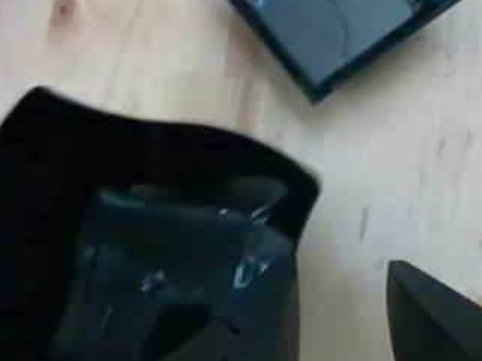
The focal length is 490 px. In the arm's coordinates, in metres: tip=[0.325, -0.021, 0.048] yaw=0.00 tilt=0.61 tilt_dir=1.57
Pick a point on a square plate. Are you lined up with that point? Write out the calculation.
Square plate: at (91, 243)
Where the gripper would land, going straight down: (338, 291)
Offset right in the image ≈ -0.072 m
Offset up in the image ≈ 0.013 m
Image right, in the arm's axes = (cos(yaw), sin(yaw)) = (cos(0.00), sin(0.00)) = (1.000, 0.000)
Image up, in the arm's axes = (-sin(yaw), cos(yaw)) = (0.000, 1.000)
Move = offset right × image right + offset up × image up = -0.072 × (1.000, 0.000) + 0.013 × (0.000, 1.000) = (-0.072, 0.013) m
New position = tip + move = (0.325, -0.021) + (-0.072, 0.013) = (0.253, -0.008) m
Length of the move = √((-0.072)² + 0.013²) = 0.073 m
Lined up (within 0.02 m)? 0.073 ≥ 0.02, so no
